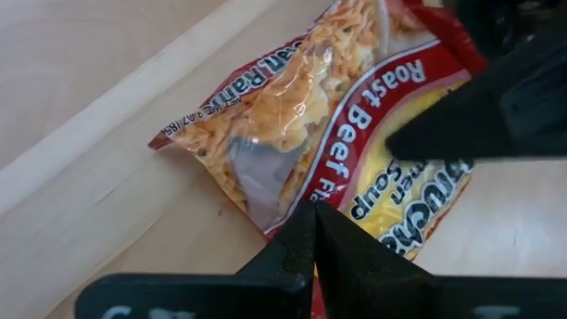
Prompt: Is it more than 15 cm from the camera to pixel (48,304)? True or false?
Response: false

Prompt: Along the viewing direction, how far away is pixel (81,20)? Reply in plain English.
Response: Depth: 9.6 cm.

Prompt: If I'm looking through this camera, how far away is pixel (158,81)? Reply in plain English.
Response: Close to 10.3 cm.

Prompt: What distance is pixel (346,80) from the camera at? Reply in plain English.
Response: Depth: 11.0 cm.

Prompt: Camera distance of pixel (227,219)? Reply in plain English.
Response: Its depth is about 10.4 cm.

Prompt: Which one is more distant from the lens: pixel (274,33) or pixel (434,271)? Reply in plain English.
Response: It would be pixel (434,271).

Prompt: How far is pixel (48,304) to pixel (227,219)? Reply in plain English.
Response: I get 5.6 cm.

